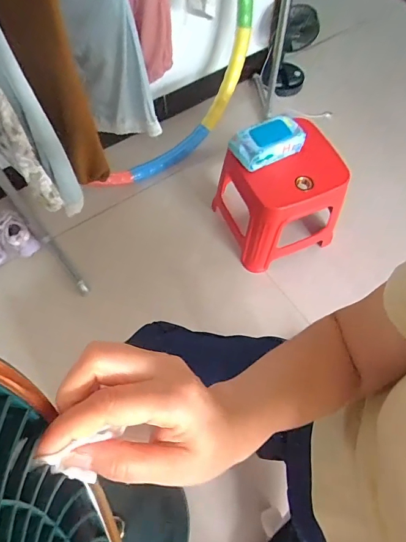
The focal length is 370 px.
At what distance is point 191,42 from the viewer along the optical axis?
44.08 inches

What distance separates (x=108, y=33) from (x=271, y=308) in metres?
0.983

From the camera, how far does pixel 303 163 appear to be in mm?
938

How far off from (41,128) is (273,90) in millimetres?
1019

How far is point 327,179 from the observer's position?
93.3cm

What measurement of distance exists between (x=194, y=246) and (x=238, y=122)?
0.506m

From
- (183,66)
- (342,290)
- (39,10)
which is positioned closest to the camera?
(39,10)

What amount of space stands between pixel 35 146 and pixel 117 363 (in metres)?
0.593

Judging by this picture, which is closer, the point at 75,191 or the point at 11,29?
the point at 11,29

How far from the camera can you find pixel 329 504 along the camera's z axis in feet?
1.315

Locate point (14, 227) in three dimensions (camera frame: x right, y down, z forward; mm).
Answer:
(-556, -129, 1100)

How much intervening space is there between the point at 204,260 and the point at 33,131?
78.4cm

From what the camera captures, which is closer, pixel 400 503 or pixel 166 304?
pixel 400 503

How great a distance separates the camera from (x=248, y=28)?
46.10 inches

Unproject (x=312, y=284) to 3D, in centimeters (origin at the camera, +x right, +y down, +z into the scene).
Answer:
(33.5, 4.2, 114.2)

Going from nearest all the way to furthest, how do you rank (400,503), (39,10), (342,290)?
(400,503)
(39,10)
(342,290)

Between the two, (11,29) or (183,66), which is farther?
(183,66)

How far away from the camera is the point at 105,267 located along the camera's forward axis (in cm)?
133.1

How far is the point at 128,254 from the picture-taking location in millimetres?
1327

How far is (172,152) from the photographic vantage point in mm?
1270

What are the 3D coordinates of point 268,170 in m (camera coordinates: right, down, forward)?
(0.164, -0.250, 0.930)

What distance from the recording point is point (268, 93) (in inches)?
55.03

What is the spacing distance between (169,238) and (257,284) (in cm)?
35.1
